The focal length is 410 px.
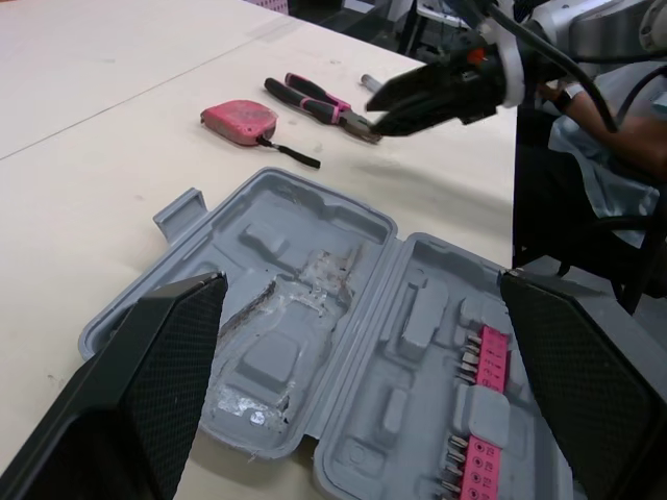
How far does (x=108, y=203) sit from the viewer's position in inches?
11.64

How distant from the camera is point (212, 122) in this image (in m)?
0.390

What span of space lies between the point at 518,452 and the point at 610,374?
0.177 meters

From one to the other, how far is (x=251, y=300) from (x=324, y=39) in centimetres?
57.3

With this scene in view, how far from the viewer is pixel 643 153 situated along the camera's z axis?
2.777 ft

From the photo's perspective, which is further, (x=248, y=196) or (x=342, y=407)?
(x=248, y=196)

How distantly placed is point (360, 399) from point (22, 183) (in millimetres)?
278

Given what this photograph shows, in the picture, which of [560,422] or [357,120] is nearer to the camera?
[560,422]

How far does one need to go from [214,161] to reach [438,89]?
0.198 metres

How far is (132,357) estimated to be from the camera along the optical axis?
62mm

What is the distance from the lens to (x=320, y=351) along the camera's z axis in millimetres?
233

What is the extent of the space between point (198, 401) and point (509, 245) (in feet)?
1.087

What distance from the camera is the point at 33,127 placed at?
0.342 metres

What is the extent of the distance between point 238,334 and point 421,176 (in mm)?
264

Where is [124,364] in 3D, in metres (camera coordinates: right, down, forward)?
(-0.031, 0.017, 0.061)

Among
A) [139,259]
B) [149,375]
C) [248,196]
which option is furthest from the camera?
[248,196]

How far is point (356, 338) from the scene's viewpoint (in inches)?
9.15

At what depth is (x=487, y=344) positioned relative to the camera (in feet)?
0.813

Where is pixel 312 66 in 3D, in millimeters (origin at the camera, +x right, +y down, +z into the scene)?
(-28, -255, 574)

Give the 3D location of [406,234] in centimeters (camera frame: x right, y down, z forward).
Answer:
(6.2, -1.1, 34.0)

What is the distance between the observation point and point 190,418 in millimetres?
78

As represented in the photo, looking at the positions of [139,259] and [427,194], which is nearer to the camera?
[139,259]

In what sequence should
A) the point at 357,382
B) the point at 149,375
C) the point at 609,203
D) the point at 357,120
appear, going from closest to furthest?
the point at 149,375
the point at 357,382
the point at 357,120
the point at 609,203
